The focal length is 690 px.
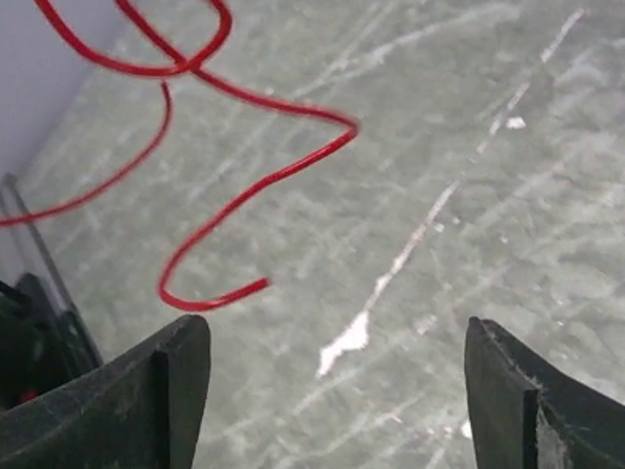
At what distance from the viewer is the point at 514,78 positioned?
13.03 inches

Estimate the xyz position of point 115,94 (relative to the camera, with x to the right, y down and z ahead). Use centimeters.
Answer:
(-18.1, -13.0, 65.8)

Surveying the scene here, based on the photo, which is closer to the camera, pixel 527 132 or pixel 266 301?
pixel 527 132

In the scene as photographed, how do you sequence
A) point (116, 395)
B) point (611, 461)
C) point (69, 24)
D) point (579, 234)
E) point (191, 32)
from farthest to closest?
1. point (69, 24)
2. point (191, 32)
3. point (579, 234)
4. point (116, 395)
5. point (611, 461)

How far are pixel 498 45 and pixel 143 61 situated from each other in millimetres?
396

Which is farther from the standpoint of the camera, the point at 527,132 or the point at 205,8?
the point at 205,8

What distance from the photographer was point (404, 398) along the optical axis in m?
0.293

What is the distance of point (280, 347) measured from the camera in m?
0.359

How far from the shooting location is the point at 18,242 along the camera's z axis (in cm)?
65.3

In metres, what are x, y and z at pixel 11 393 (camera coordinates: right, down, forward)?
(-0.205, 0.110, 0.487)

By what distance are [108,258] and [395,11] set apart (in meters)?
0.275

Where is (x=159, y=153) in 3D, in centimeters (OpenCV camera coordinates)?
(-11.7, -6.3, 54.6)

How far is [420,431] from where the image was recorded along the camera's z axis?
281 mm

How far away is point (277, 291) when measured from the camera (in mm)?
380

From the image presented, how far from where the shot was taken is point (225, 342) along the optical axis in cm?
39.2

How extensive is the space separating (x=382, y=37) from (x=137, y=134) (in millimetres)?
254

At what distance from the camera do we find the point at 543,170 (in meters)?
0.296

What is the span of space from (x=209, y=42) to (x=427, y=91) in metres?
0.263

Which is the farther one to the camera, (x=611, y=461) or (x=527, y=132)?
(x=527, y=132)

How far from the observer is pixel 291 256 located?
38.5 centimetres

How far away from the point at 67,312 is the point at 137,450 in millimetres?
453

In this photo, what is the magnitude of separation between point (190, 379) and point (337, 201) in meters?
0.251

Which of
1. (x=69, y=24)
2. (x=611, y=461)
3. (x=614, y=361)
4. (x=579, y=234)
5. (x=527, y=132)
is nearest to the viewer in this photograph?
(x=611, y=461)
